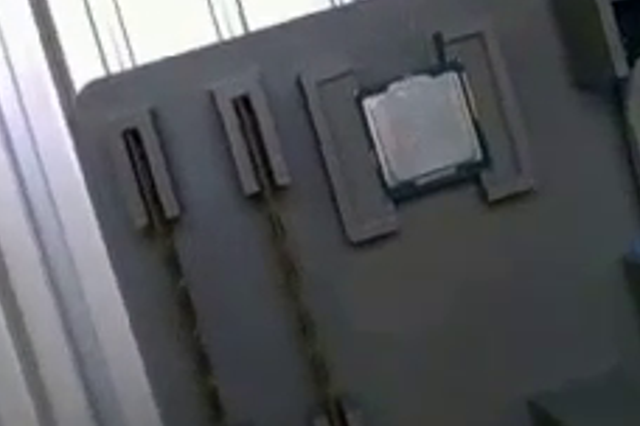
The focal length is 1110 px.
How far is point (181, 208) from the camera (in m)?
0.36
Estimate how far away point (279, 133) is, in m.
0.36
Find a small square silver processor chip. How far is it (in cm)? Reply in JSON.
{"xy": [422, 119], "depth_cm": 35.4}
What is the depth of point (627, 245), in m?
0.37
